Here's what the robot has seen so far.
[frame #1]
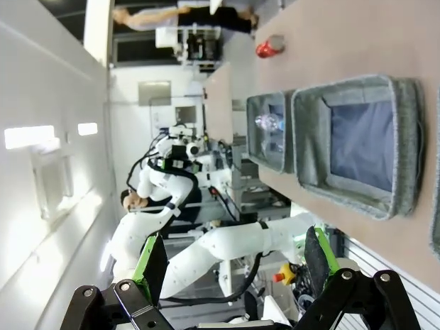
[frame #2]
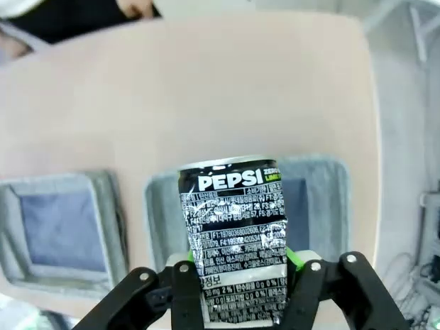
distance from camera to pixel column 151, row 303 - 0.10 metres.
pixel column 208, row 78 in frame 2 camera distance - 0.42 metres.
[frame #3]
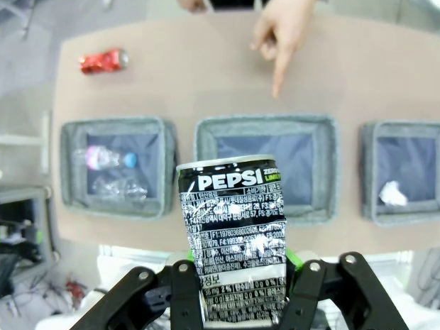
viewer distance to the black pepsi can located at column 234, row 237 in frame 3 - 0.11 metres.
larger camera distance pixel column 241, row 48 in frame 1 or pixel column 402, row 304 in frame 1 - Pixel column 241, row 48 in frame 1.
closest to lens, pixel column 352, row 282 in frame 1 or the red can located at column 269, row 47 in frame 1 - Pixel column 352, row 282 in frame 1.
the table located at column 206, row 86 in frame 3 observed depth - 0.59 metres.
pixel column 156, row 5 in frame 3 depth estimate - 1.54 metres.
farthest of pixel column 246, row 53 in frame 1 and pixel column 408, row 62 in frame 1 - Pixel column 246, row 53 in frame 1.
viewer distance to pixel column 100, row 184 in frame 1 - 4.63 metres.
